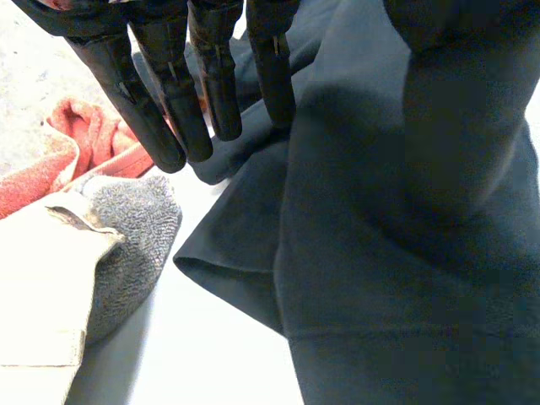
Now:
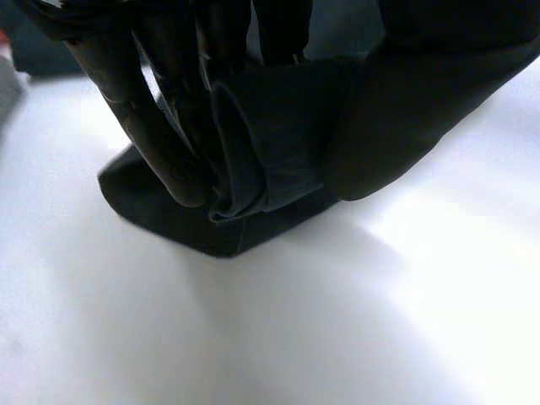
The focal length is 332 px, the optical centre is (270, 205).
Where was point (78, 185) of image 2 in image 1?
[263, 377]
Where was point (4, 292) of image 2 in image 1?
out of view
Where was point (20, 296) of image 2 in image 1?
out of view
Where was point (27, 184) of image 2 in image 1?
[188, 364]
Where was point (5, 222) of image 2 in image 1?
out of view
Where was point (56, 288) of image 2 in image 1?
out of view
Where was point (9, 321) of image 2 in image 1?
out of view
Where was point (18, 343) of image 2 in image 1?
out of view
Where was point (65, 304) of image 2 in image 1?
out of view
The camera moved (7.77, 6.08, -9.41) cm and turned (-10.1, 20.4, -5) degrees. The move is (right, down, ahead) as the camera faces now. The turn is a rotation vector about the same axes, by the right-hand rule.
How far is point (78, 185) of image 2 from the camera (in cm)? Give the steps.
In image 1: (263, 377)
Lens distortion: small
With the camera's turn undone = (263, 377) rotated by (10.1, -20.4, 5) degrees = (130, 312)
Shift in y = 312 − 185 = 127 px
Pixels from centre = 312 − 205 = 107 px
Depth = (focal length × move down − pixels from centre × move ahead) / shift = (332 × 6.08 − 107 × (-9.41)) / 127 = (2018.56 − (-1006.87)) / 127 = 3025.43 / 127 = 23.8 cm
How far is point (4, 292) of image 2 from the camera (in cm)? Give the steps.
In image 1: out of view, so can't triangulate
Depth by eye ≈ 19.2 cm
